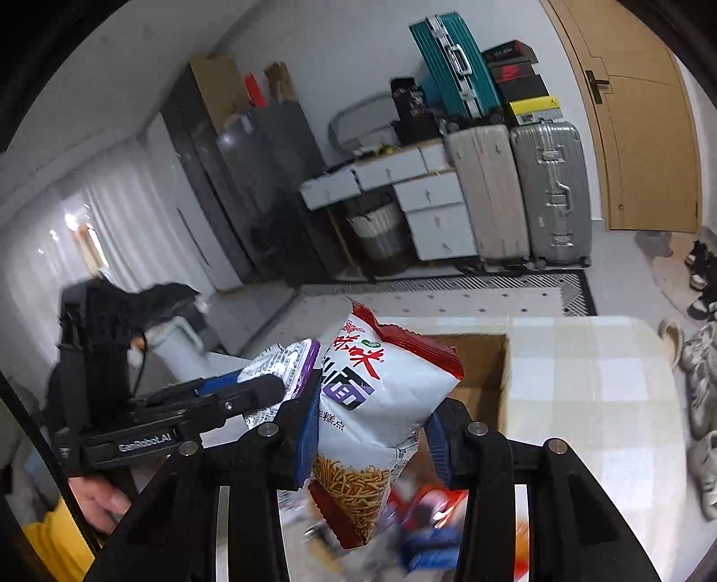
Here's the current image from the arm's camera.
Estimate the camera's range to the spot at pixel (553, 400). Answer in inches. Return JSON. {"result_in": 10.7}
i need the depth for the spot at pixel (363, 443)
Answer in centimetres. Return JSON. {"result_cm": 9.9}
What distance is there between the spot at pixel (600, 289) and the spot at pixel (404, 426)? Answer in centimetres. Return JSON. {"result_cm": 150.3}
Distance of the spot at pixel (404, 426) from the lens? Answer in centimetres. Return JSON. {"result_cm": 9.7}
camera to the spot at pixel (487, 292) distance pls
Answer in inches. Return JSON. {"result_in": 55.3}
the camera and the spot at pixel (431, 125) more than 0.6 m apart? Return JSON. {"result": true}
